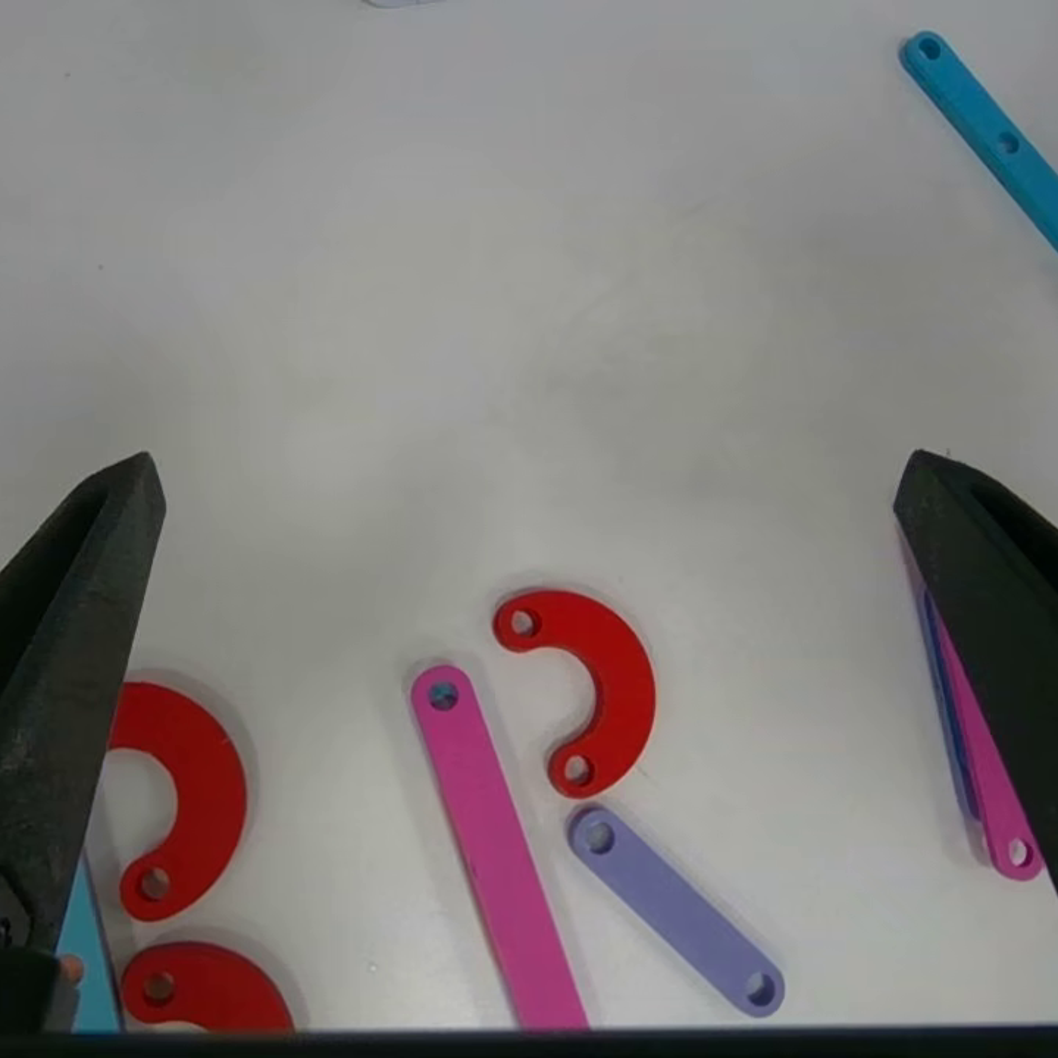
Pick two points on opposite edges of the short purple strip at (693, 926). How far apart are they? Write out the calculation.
Physical size ~ 9.2 cm
Opposite edges: (573, 813), (778, 1007)
Apparent size = sqrt((778 - 573)**2 + (1007 - 813)**2) = 282 px
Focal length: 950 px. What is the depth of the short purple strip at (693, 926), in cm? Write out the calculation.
Depth = focal length * physical size / apparent size = 950 * 9.2 / 282 = 31.0 cm
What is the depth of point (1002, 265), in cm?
38.0
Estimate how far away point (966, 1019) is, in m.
0.316
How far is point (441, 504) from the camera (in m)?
0.321
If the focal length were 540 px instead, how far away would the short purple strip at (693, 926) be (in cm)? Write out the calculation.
Depth = focal length * physical size / apparent size = 540 * 9.2 / 282 = 17.6 cm
